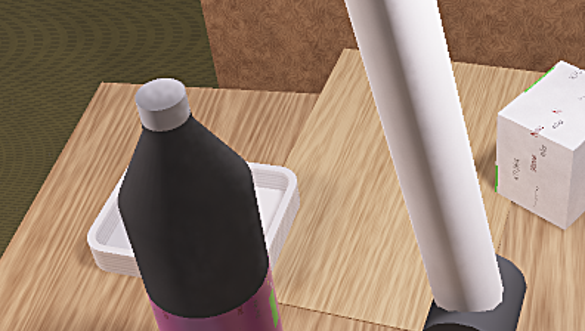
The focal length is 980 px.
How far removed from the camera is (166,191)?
1.942 feet

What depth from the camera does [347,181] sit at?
0.950m

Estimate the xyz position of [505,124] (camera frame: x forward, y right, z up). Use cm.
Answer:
(85.1, 18.6, 3.5)

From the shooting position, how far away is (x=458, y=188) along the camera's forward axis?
535mm

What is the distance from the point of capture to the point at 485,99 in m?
1.014

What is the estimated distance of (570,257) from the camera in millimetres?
851

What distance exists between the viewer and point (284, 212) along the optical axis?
890 mm

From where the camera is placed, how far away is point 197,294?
63.6 centimetres

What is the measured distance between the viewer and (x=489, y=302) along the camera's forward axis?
0.593m

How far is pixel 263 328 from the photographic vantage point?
68.9cm
